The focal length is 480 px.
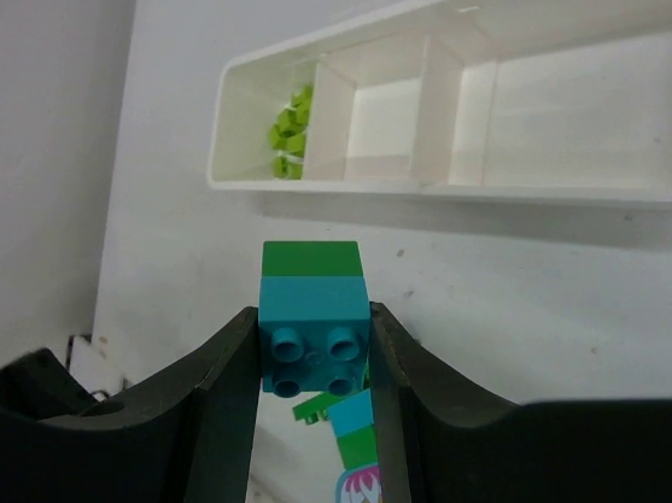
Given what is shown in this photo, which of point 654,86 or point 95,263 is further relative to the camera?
point 95,263

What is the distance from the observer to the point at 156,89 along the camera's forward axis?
0.596m

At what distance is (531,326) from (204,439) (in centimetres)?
20.5

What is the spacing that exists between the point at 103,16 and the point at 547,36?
2.287ft

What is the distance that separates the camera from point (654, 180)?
8.20 inches

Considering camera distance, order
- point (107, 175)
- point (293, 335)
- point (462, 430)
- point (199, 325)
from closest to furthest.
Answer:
point (462, 430)
point (293, 335)
point (199, 325)
point (107, 175)

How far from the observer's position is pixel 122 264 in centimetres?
62.6

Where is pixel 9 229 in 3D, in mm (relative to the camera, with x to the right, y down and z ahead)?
(-457, -30, 656)

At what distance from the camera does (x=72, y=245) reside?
718 mm

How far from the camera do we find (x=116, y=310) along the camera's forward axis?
629 millimetres

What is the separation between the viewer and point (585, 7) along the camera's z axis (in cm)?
21.0

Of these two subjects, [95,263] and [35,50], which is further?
[95,263]

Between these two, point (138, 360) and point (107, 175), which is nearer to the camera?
point (138, 360)

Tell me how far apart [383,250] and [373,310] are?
181 mm

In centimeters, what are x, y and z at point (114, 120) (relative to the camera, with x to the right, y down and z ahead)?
(-34.4, -20.4, 73.3)

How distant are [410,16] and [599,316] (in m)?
0.173

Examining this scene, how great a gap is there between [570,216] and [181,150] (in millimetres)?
427

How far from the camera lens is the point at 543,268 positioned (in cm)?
24.2

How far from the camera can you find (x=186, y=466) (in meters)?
0.069

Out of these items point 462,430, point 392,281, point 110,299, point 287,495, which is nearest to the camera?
point 462,430

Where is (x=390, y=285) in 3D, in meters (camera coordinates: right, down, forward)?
(0.035, 0.022, 0.310)

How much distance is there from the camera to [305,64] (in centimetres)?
32.0

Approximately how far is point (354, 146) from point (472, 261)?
121 millimetres
